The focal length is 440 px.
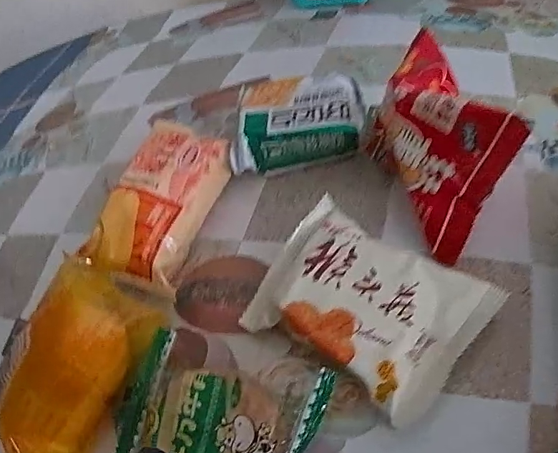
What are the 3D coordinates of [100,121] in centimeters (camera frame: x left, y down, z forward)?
(14.9, -9.3, 34.1)

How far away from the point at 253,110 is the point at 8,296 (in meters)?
0.189

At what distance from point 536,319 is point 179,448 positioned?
14.6cm

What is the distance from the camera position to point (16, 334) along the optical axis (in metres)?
0.223

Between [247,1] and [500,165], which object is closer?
[500,165]

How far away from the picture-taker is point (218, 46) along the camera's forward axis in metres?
0.368

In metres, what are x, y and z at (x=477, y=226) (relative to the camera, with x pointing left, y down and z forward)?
(-0.089, -0.002, 0.185)

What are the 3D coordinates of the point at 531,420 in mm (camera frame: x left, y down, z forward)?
(-90, 67, 127)

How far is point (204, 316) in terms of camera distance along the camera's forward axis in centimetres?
19.3

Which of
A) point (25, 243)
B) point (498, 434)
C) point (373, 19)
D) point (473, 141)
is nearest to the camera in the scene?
point (498, 434)

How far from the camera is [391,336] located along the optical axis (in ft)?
0.479

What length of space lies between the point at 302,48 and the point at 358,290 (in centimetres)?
23.4

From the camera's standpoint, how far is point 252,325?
176 mm

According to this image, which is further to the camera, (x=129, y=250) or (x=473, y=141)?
(x=129, y=250)

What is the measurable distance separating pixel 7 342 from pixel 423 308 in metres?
0.231

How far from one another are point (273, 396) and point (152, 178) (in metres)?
0.125

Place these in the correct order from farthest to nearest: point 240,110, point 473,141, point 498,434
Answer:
1. point 240,110
2. point 473,141
3. point 498,434

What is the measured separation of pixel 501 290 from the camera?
150 millimetres

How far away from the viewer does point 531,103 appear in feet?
0.757

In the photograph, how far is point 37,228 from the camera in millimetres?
277

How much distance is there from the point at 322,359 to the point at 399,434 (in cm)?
4.2

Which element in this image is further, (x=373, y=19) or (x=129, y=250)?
(x=373, y=19)

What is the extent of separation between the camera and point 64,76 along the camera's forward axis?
1.467 ft
